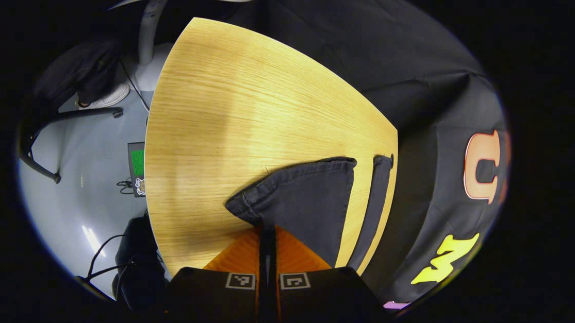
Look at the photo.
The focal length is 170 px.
[INFO] depth to pixel (287, 149): 17.3 cm
[INFO] distance between pixel (211, 72) and pixel (199, 61): 1.8 cm
[INFO] measured depth of pixel (180, 102): 9.7 cm
[INFO] nearest to cam (pixel (199, 61)|pixel (310, 40)): Pixel (199, 61)
[INFO] pixel (242, 126) observed depth: 13.6 cm
[INFO] camera depth of pixel (211, 72): 11.1 cm
